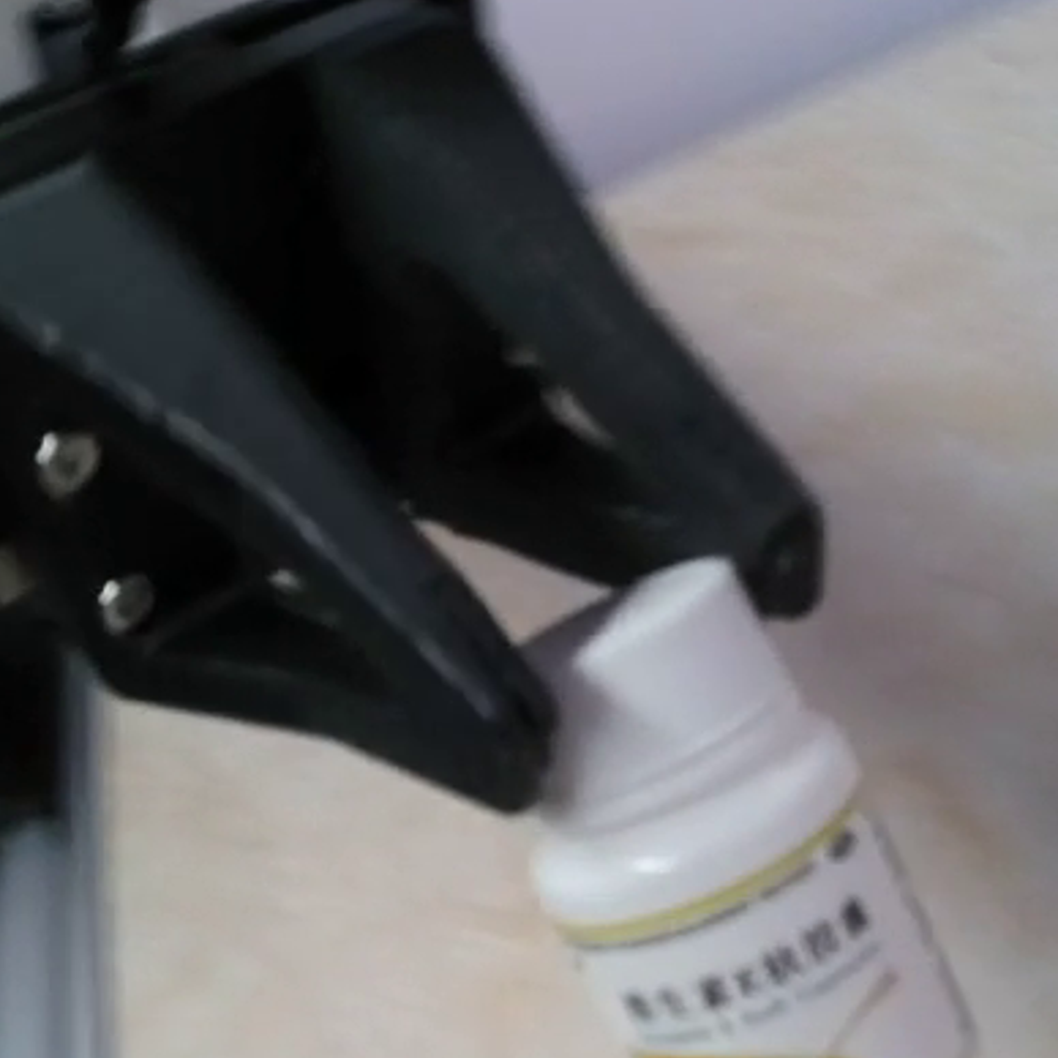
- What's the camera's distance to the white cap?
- Along the camera's viewing axis, the white cap is 4.5 inches out.
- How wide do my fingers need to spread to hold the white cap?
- From the image, the width of the white cap is estimated at 0.8 inches.
